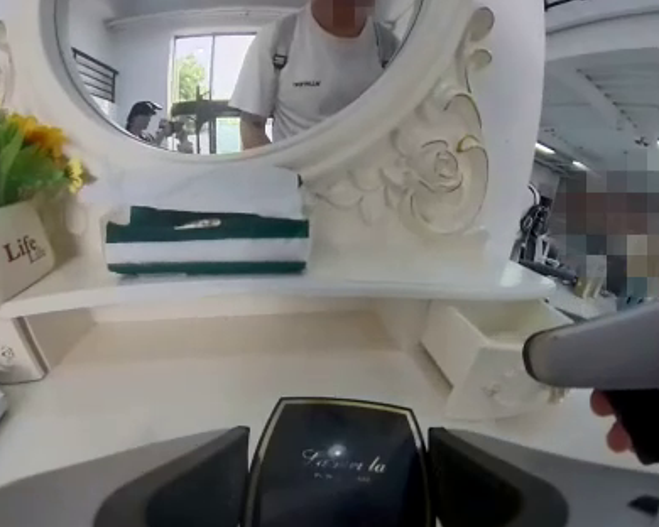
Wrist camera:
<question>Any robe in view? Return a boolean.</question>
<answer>false</answer>
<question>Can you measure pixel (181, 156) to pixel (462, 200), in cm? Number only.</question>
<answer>33.3</answer>
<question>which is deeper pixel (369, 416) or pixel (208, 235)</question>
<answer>pixel (208, 235)</answer>
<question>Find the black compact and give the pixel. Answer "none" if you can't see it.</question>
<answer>(335, 472)</answer>
